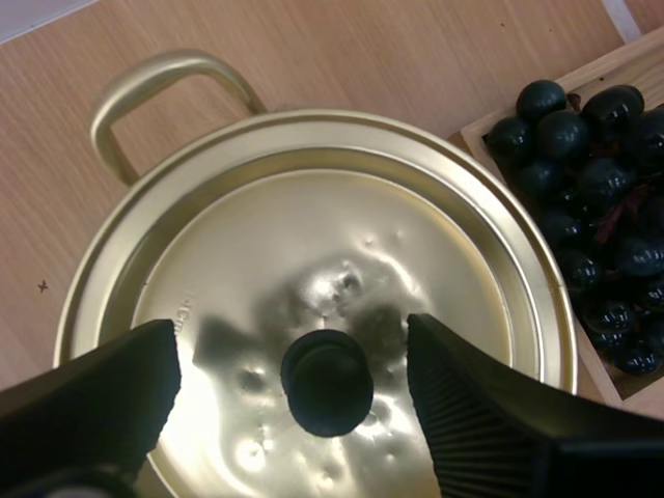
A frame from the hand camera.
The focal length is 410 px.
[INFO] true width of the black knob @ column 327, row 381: 2.3 cm
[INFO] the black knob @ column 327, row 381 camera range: 10.7 cm
